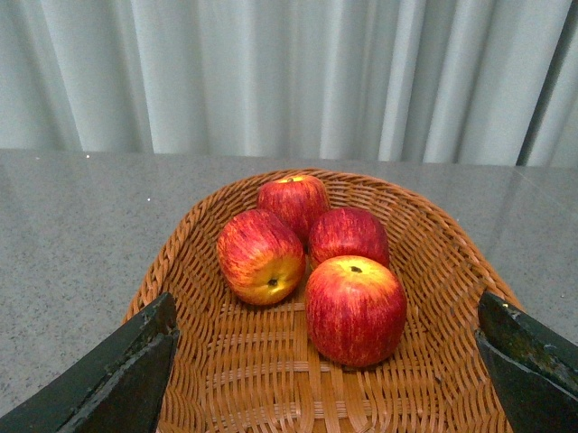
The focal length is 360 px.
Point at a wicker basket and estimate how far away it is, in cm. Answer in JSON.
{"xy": [194, 230], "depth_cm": 30.3}
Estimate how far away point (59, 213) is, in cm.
45.1
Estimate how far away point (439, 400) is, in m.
0.224
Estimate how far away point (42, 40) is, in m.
0.583
